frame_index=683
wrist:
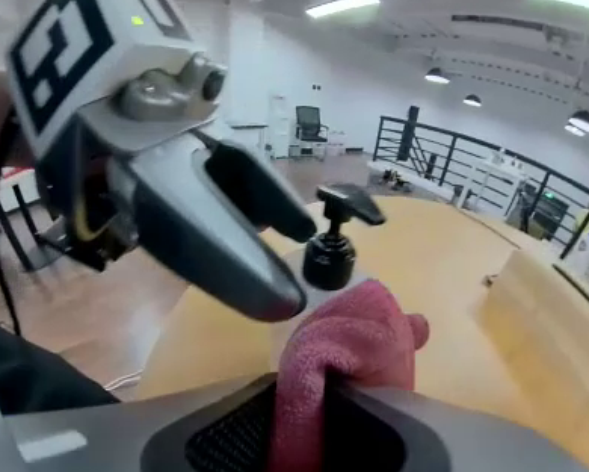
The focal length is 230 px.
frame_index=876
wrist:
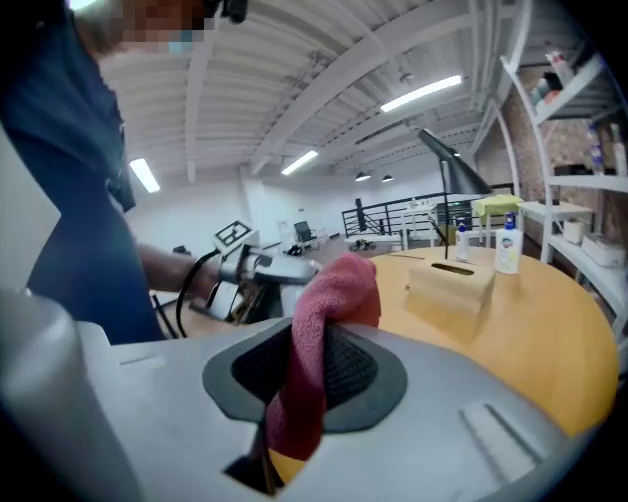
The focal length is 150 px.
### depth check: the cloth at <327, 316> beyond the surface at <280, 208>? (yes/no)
no

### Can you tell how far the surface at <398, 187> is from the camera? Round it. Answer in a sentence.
The camera's distance to the surface at <398, 187> comes out to 473cm.

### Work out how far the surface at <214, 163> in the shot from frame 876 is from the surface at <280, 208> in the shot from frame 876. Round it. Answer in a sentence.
In the real scene, the surface at <214, 163> in the shot from frame 876 and the surface at <280, 208> in the shot from frame 876 are separated by 218cm, point to point.

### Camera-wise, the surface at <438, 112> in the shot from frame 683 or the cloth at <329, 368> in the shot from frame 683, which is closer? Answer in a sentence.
Between the surface at <438, 112> in the shot from frame 683 and the cloth at <329, 368> in the shot from frame 683, the one closer to the camera is the cloth at <329, 368> in the shot from frame 683.

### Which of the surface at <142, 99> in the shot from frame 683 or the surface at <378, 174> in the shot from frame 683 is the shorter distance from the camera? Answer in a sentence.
Comparing the surface at <142, 99> in the shot from frame 683 and the surface at <378, 174> in the shot from frame 683, the smaller distance from the camera belongs to the surface at <142, 99> in the shot from frame 683.

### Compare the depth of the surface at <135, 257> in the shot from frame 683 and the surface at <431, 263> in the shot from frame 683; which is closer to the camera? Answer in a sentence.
Between the surface at <135, 257> in the shot from frame 683 and the surface at <431, 263> in the shot from frame 683, the one closer to the camera is the surface at <431, 263> in the shot from frame 683.

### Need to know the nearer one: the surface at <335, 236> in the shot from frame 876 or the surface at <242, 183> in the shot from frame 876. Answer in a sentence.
Of the surface at <335, 236> in the shot from frame 876 and the surface at <242, 183> in the shot from frame 876, the camera is closer to the surface at <242, 183> in the shot from frame 876.

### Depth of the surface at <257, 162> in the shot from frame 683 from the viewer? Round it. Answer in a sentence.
From where the picture was taken, the surface at <257, 162> in the shot from frame 683 is about 14cm away.

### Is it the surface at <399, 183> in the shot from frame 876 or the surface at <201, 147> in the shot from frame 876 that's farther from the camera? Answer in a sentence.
Comparing how far the surface at <399, 183> in the shot from frame 876 and the surface at <201, 147> in the shot from frame 876 are from the camera, the farther is the surface at <399, 183> in the shot from frame 876.

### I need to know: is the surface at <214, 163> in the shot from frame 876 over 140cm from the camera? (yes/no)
yes

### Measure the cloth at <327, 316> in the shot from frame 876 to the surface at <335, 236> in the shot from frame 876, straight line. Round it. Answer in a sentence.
The 3D distance between the cloth at <327, 316> in the shot from frame 876 and the surface at <335, 236> in the shot from frame 876 comes to 540cm.

